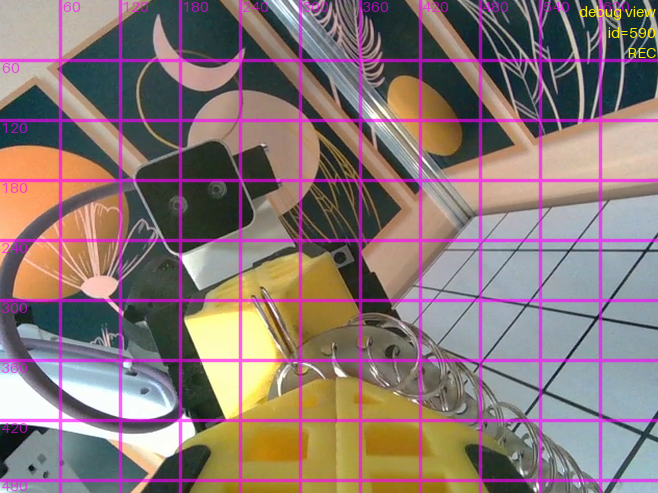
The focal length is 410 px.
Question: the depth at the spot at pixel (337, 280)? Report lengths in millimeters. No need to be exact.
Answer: 127mm

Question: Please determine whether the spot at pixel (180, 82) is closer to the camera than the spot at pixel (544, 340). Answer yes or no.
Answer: No

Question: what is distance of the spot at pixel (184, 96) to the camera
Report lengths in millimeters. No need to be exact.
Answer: 757mm

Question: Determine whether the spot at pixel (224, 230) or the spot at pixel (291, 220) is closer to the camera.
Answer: The spot at pixel (224, 230)

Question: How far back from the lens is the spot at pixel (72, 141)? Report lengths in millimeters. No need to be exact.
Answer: 701mm

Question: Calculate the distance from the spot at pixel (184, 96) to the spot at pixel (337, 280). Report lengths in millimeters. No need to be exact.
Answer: 744mm

